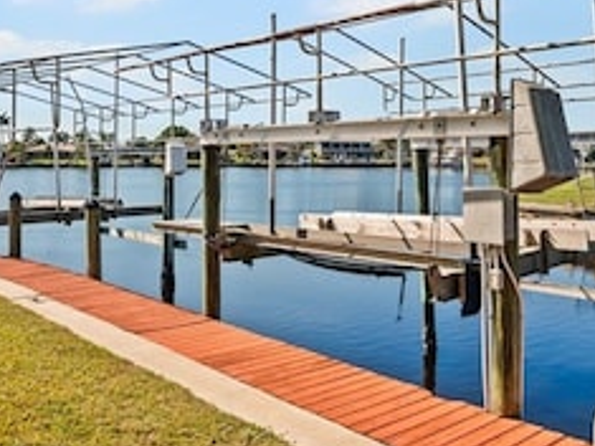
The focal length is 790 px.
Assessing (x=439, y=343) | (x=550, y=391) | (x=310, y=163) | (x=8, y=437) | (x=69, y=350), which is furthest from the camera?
(x=310, y=163)

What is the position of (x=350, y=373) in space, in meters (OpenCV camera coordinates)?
(0.59, 1.63, 8.80)

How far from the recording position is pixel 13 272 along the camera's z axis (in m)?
15.0

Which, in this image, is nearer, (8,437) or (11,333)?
(8,437)

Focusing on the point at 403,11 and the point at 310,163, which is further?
the point at 310,163

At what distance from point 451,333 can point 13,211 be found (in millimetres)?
9590

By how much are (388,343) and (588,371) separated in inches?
139

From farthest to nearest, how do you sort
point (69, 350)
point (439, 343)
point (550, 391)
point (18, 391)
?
1. point (439, 343)
2. point (550, 391)
3. point (69, 350)
4. point (18, 391)

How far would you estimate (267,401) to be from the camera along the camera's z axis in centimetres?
754

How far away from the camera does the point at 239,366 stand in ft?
29.4

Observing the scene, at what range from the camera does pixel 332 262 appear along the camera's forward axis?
15653 mm

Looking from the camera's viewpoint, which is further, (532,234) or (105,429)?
(532,234)

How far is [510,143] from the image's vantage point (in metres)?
7.65

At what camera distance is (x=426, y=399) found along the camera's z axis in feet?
26.3

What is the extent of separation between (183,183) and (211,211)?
40722mm

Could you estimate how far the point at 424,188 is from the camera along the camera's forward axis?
53.6 ft

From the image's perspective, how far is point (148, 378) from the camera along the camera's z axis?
7.79 metres

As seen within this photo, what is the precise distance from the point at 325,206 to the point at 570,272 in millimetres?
13550

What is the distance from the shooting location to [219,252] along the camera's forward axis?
13230 mm

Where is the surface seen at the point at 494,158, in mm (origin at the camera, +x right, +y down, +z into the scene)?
(2082, -689, 8195)

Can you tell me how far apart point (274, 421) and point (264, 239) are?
20.5 feet

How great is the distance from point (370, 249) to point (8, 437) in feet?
19.8

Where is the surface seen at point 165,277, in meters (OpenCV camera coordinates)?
(-2.97, 1.20, 18.15)
